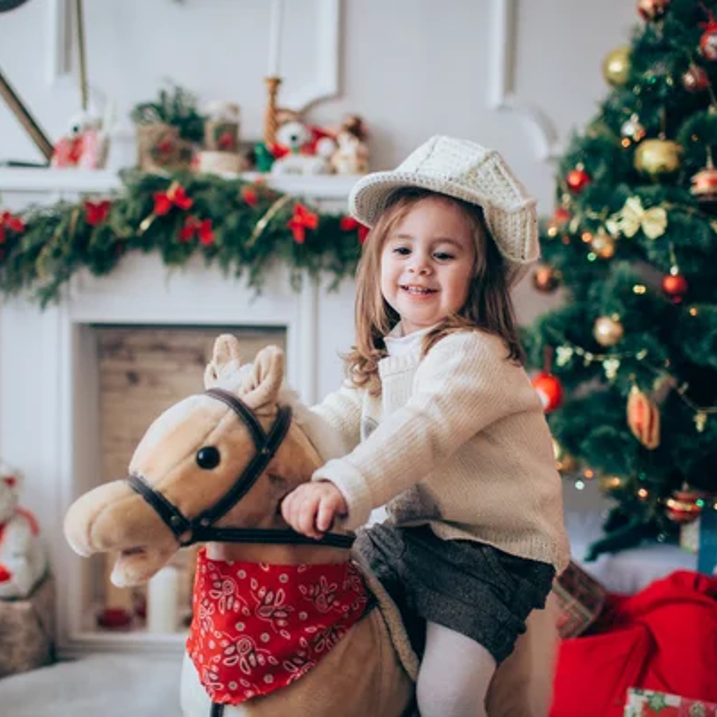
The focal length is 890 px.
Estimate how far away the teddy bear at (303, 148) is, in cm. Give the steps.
Edge pixels: (271, 148), (336, 148)
Real span ≈ 19.6 cm
Span in pixels = 336 - 271 = 65 px
Distance = focal length * real span / span in pixels = 890 * 19.6 / 65 = 268.4 cm
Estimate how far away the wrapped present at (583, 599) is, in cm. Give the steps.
Edge pixels: (572, 560), (572, 637)
Real span ≈ 19.5 cm
Span in pixels = 637 - 560 = 77 px
Distance = focal length * real span / span in pixels = 890 * 19.5 / 77 = 225.4 cm
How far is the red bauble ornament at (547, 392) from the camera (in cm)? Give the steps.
Edge pixels: (539, 371), (557, 408)
Real span ≈ 11.0 cm
Span in pixels = sqrt((557 - 539)^2 + (408 - 371)^2) = 41 px
Distance = focal length * real span / span in pixels = 890 * 11.0 / 41 = 238.8 cm
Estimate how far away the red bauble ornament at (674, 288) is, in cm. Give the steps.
Edge pixels: (674, 271), (674, 301)
Real span ≈ 7.8 cm
Span in pixels = 301 - 271 = 30 px
Distance = focal length * real span / span in pixels = 890 * 7.8 / 30 = 231.4 cm
